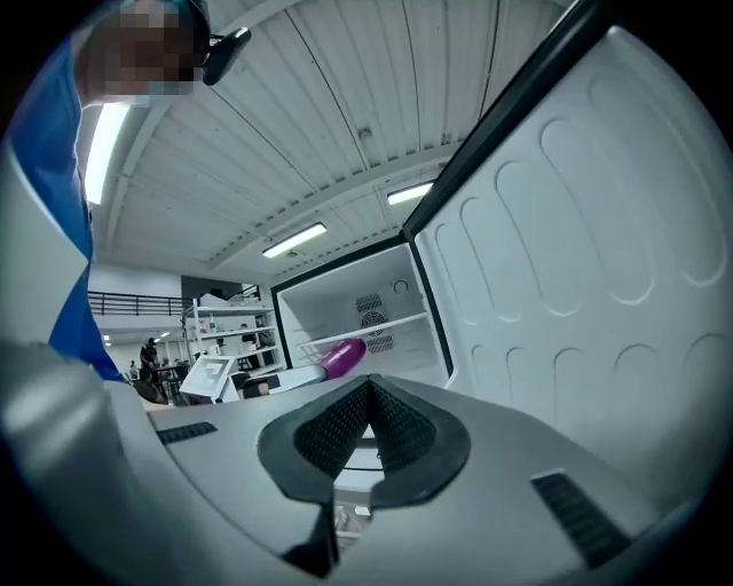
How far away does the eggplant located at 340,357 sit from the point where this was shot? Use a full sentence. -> The depth at the eggplant located at 340,357 is 245 mm.
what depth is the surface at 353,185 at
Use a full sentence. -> In camera coordinates, the surface at 353,185 has a depth of 2019 mm.
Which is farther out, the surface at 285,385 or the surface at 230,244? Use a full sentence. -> Of the pair the surface at 285,385 and the surface at 230,244, the one farther out is the surface at 230,244.
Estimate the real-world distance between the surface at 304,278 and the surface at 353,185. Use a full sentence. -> The surface at 304,278 and the surface at 353,185 sit about 2064 mm from each other.
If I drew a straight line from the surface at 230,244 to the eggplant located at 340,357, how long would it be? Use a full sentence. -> A straight line from the surface at 230,244 to the eggplant located at 340,357 would be 3405 mm long.
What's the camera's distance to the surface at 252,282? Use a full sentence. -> In camera coordinates, the surface at 252,282 has a depth of 3817 mm.
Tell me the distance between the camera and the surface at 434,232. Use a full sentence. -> The z-distance from the camera to the surface at 434,232 is 250 mm.
